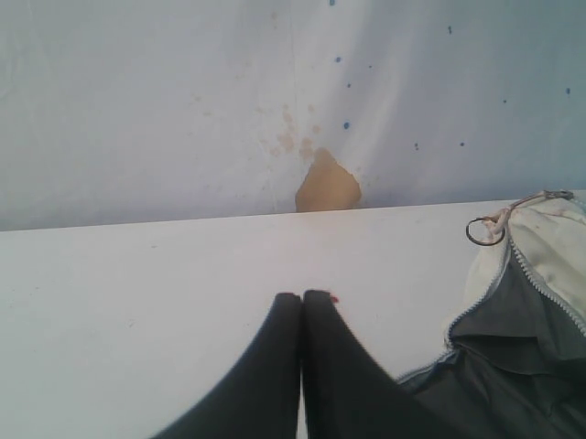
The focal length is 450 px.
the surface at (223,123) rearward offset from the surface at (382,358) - 32 cm
